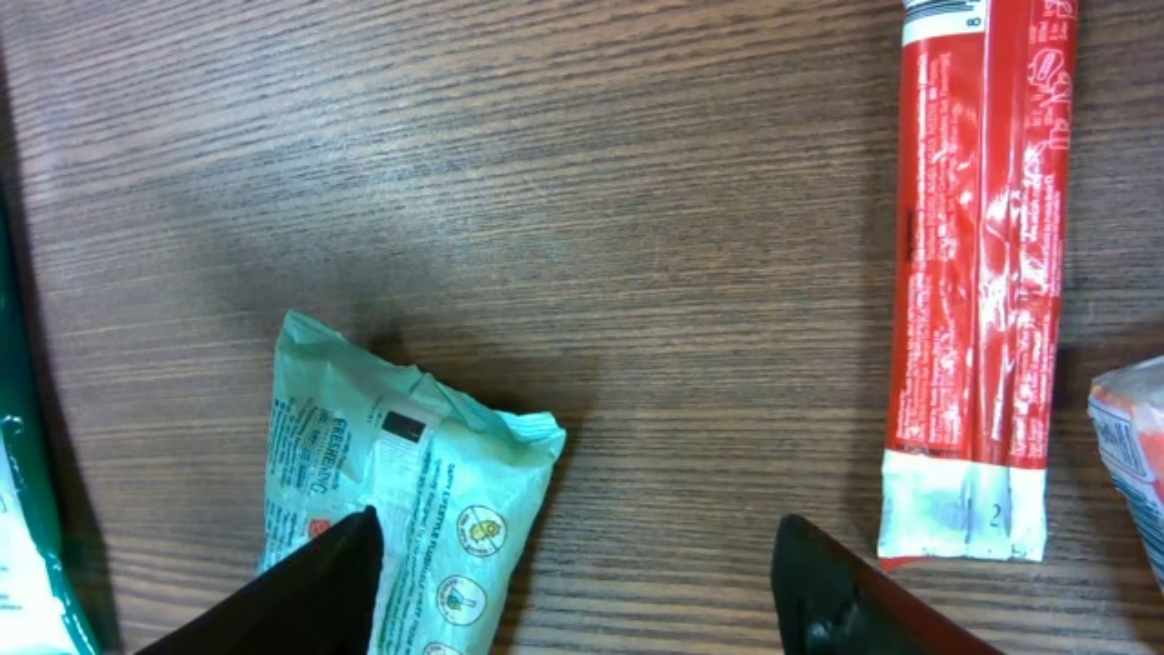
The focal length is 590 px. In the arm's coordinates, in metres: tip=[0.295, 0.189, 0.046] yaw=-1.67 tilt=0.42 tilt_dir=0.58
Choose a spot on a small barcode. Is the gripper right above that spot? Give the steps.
Small barcode: pixel (1146, 512)
Where the gripper would land: (638, 440)
Offset right in the picture ≈ 0.099 m
Offset up in the picture ≈ -0.001 m
Picture right, in the arm's axes = (cos(yaw), sin(yaw)) = (cos(-1.67), sin(-1.67)) = (-0.099, -0.995)
Picture up, in the arm's axes = (-sin(yaw), cos(yaw)) = (0.995, -0.099)
Move = offset right × picture right + offset up × picture up = 0.099 × (-0.099, -0.995) + (-0.001) × (0.995, -0.099) = (-0.011, -0.098) m
Goal = tip + move = (0.295, 0.189) + (-0.011, -0.098) = (0.284, 0.091) m
Distance to move = √((-0.011)² + (-0.098)²) = 0.099 m
Lined up (within 0.02 m)? 0.099 ≥ 0.02, so no
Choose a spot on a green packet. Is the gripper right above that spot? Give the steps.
Green packet: pixel (386, 443)
Where the gripper would land: (638, 440)
Offset right in the picture ≈ -0.057 m
Offset up in the picture ≈ 0.001 m
Picture right, in the arm's axes = (cos(yaw), sin(yaw)) = (cos(-1.67), sin(-1.67)) = (-0.099, -0.995)
Picture up, in the arm's axes = (-sin(yaw), cos(yaw)) = (0.995, -0.099)
Move = offset right × picture right + offset up × picture up = -0.057 × (-0.099, -0.995) + 0.001 × (0.995, -0.099) = (0.007, 0.057) m
Goal = tip + move = (0.295, 0.189) + (0.007, 0.057) = (0.302, 0.246) m
Distance to move = √(0.007² + 0.057²) = 0.057 m
Lined up (within 0.02 m)? 0.057 ≥ 0.02, so no
